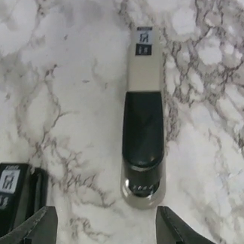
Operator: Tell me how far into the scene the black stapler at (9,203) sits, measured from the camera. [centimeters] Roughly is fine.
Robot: 23 centimetres
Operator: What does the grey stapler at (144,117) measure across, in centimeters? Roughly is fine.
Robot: 3 centimetres
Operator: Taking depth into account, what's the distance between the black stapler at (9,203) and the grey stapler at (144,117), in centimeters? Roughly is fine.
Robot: 11 centimetres
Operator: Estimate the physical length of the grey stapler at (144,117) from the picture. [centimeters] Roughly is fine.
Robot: 15 centimetres
